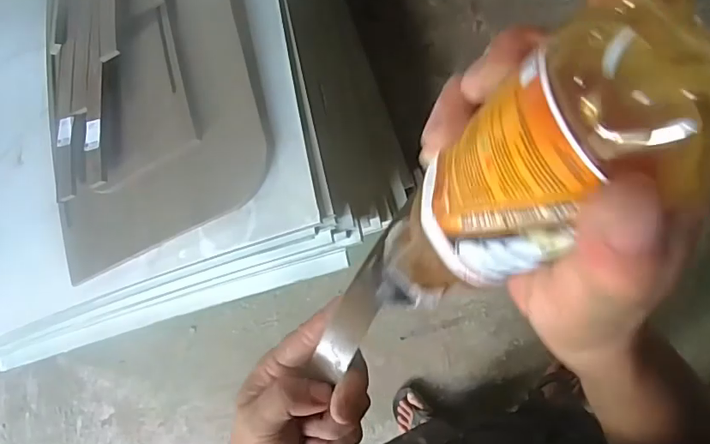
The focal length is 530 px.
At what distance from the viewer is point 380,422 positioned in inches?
55.20

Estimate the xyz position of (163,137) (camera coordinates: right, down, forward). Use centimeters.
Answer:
(-36.4, -17.0, 95.3)

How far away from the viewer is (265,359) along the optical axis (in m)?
0.32

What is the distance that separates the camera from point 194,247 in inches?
36.64

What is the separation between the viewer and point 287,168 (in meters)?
0.92

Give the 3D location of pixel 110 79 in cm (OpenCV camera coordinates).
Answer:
(-50.1, -30.8, 97.4)

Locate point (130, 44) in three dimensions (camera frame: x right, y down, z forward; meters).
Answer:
(-0.467, -0.383, 0.989)

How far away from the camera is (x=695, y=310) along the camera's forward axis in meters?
1.16

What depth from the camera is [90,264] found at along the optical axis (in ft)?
3.17

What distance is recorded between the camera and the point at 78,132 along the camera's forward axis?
96.0cm

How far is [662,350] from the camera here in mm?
185

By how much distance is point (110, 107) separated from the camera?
96.0 centimetres
